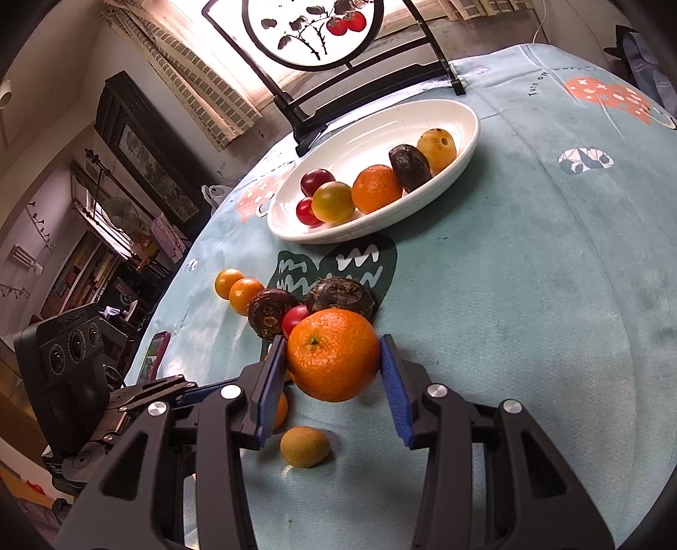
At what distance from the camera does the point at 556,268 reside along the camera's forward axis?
4.17 inches

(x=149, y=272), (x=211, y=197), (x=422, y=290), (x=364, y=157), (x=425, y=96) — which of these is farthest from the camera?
(x=149, y=272)

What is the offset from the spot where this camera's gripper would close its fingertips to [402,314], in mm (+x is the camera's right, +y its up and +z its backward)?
(40, 13, -26)

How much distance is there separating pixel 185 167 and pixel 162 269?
1.93m

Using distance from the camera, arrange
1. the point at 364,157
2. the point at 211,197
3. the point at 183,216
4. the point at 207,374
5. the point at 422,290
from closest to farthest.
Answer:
the point at 422,290 < the point at 207,374 < the point at 364,157 < the point at 211,197 < the point at 183,216

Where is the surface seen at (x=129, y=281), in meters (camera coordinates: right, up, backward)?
(-3.113, -0.084, -3.040)

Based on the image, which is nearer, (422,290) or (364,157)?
(422,290)

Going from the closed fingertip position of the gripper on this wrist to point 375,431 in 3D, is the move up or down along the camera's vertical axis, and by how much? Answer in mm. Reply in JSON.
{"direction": "down", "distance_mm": 45}

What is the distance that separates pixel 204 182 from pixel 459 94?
5.414ft

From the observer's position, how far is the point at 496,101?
0.747 ft

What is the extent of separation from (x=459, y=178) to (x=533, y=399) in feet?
0.59

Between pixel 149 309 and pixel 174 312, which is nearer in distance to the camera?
pixel 174 312

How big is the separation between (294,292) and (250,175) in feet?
1.75

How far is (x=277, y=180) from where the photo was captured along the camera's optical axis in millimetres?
464

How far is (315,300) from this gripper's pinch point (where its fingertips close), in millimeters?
43

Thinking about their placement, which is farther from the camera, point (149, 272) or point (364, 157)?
point (149, 272)

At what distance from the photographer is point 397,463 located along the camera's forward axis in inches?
3.94

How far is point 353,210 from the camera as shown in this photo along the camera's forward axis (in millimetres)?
228

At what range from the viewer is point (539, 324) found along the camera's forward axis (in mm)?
99

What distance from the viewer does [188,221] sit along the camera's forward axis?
1.68 metres

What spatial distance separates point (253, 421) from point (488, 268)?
14.2 centimetres

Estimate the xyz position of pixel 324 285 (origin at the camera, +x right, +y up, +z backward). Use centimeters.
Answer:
(-0.7, -0.6, -16.9)

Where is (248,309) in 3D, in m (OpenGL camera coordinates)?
(-0.069, -0.026, -0.197)

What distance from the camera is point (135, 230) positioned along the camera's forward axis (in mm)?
2041

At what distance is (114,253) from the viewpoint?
290.4 cm

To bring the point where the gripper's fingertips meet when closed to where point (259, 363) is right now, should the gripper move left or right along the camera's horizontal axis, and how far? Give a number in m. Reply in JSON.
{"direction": "left", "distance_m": 0.032}

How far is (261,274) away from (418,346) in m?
0.20
